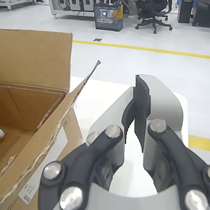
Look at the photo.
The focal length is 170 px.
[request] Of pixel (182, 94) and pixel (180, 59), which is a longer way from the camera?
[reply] Pixel (180, 59).
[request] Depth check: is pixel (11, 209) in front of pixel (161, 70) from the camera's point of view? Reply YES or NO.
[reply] YES.
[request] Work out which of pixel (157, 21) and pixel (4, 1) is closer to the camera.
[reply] Pixel (157, 21).
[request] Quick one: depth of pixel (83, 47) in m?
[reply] 2.33 m.
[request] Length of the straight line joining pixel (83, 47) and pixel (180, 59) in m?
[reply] 1.33 m.
